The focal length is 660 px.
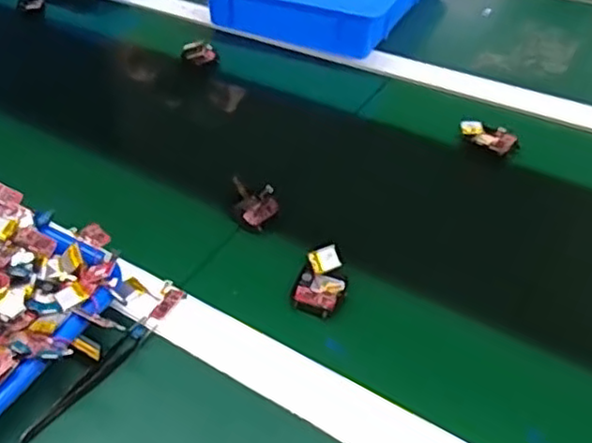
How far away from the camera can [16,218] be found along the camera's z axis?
49.0 cm

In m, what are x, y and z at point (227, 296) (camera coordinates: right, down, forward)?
(-0.054, 0.056, 0.505)

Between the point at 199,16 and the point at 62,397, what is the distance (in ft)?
1.93

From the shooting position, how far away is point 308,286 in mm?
510

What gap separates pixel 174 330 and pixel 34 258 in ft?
0.38

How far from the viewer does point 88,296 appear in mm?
444

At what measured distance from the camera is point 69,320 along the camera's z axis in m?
0.43

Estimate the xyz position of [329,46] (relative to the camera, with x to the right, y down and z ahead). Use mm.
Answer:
(37, -208, 769)

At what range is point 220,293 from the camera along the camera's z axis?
19.98 inches

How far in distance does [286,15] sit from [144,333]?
46.1 centimetres

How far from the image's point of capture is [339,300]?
19.60 inches

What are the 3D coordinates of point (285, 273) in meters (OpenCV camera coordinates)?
(-0.010, 0.039, 0.512)

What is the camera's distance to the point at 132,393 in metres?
0.44

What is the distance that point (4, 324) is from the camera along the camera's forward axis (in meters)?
0.41

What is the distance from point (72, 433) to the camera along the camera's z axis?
0.41 metres
